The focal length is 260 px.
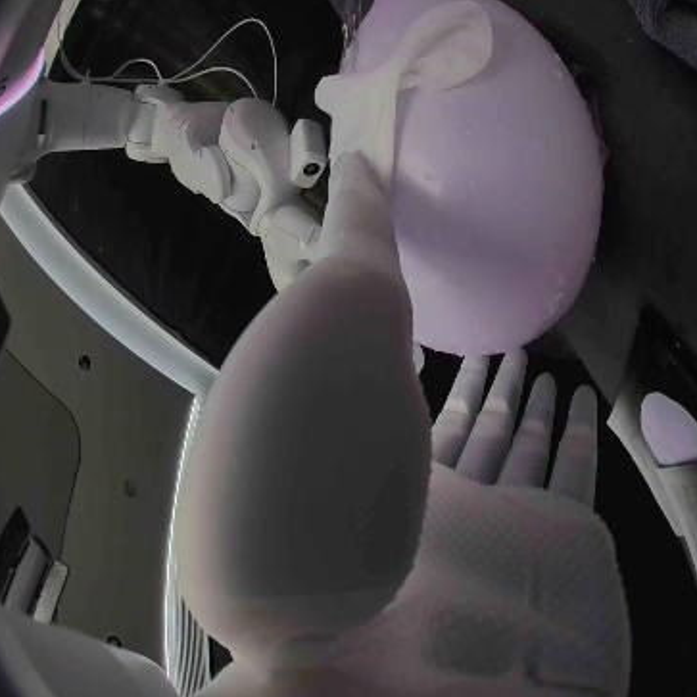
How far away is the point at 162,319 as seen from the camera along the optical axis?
57.39 inches

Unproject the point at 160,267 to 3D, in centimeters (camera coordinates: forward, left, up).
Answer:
(125.4, 106.5, 34.1)

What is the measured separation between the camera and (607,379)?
0.563ft

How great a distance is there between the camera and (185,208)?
3.572 feet

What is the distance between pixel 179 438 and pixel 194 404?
8.35 inches

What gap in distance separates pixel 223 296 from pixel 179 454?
0.764 metres

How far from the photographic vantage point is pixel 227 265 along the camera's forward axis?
1.307m

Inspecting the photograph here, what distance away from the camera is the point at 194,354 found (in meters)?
1.618

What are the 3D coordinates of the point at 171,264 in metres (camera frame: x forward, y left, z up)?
(1.251, 0.980, 0.352)

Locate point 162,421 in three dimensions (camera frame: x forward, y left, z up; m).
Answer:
(1.291, 1.068, -0.332)

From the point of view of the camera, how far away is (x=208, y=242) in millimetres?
1216

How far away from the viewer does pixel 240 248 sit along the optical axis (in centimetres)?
125.9

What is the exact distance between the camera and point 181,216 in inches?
43.63

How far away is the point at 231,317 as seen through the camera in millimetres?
1507

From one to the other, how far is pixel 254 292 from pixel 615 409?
4.958ft

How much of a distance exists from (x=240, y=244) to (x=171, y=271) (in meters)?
0.451
